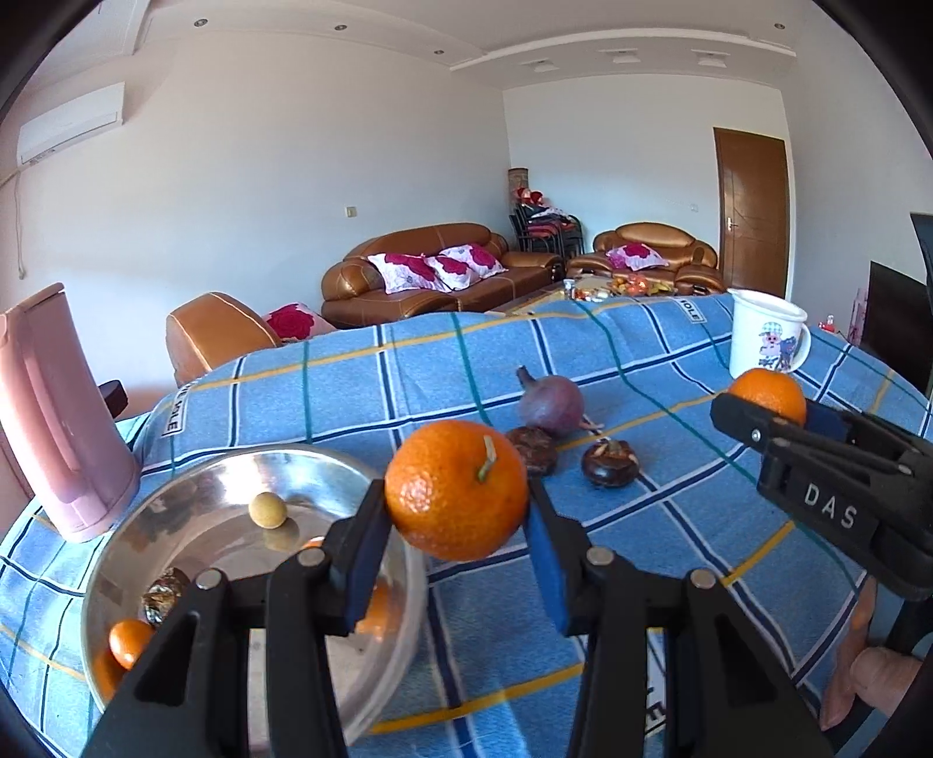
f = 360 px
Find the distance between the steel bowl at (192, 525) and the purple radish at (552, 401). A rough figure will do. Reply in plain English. It's about 290 millimetres.
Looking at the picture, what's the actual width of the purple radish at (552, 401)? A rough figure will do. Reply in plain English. It measures about 48 millimetres.
